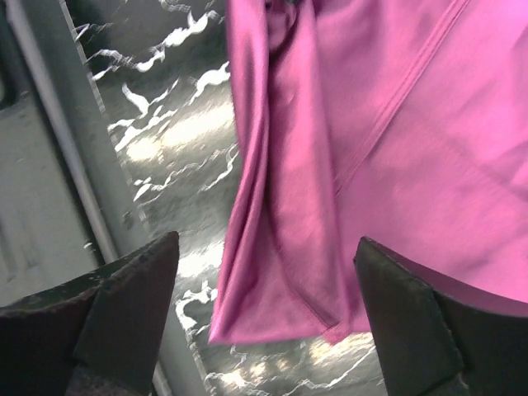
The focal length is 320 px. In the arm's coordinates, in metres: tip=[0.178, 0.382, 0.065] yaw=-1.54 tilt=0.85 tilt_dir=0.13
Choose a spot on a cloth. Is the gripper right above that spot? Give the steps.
Cloth: at (382, 109)
Where the gripper would land: (271, 234)
Error right in the picture ≈ 0.063 m
Error up in the picture ≈ 0.071 m
Picture right, in the arm's axes = (cos(yaw), sin(yaw)) = (cos(-1.54), sin(-1.54)) = (0.031, -1.000)
Picture up, in the arm's axes = (-sin(yaw), cos(yaw)) = (1.000, 0.031)
Move = error right · picture right + error up · picture up = 0.063 · (0.031, -1.000) + 0.071 · (1.000, 0.031) = (0.073, -0.061) m
Target = tip + move = (0.178, 0.382) + (0.073, -0.061) = (0.251, 0.321) m
Distance to move = √(0.073² + (-0.061)²) = 0.095 m
Lined up (within 0.02 m)? 0.095 ≥ 0.02, so no
